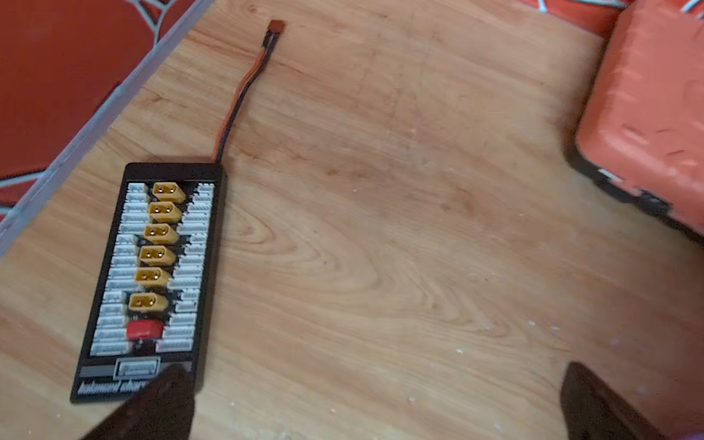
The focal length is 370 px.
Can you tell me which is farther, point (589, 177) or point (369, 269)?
point (589, 177)

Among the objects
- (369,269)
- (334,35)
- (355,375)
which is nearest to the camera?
(355,375)

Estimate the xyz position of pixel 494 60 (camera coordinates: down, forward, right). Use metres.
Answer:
(-0.154, 0.355, 0.147)

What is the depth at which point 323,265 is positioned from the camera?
11.10 inches

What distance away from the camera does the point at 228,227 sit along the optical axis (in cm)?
28.7

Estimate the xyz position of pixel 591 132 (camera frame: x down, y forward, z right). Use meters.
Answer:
(-0.066, 0.280, 0.193)

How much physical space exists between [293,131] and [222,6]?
0.507 feet

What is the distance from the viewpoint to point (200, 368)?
24.9 centimetres

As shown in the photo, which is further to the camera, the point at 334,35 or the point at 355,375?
the point at 334,35

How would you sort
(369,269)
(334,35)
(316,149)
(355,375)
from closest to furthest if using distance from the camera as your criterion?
(355,375)
(369,269)
(316,149)
(334,35)

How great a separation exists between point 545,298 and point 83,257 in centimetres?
33.7

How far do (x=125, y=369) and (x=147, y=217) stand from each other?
8.8cm

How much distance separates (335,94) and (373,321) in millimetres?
186

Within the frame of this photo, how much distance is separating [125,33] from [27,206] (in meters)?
0.149

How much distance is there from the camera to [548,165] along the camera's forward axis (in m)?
0.321

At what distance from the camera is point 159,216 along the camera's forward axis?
261 mm

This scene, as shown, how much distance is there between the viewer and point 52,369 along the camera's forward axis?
0.252 m

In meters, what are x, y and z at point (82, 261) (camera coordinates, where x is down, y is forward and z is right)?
(0.025, 0.273, -0.186)

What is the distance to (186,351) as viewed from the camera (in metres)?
0.242

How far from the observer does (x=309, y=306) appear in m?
0.273

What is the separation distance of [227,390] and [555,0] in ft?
1.507

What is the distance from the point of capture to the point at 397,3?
371mm

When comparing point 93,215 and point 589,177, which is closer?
point 93,215
